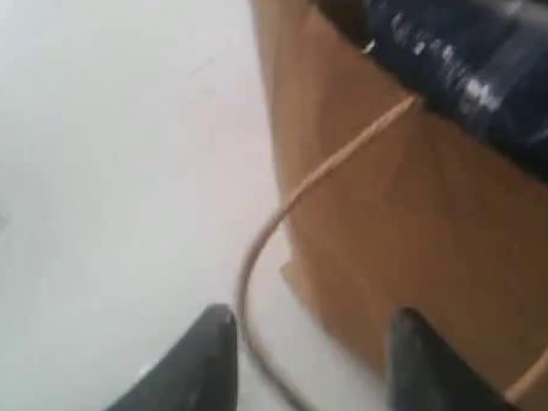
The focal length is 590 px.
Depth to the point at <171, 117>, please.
19.7 in
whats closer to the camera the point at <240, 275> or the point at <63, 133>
the point at <240, 275>
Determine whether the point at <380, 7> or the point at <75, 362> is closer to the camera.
the point at <380, 7>
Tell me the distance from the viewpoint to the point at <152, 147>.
19.1 in
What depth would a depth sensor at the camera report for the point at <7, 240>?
17.4 in
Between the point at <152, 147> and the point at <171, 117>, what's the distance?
1.3 in
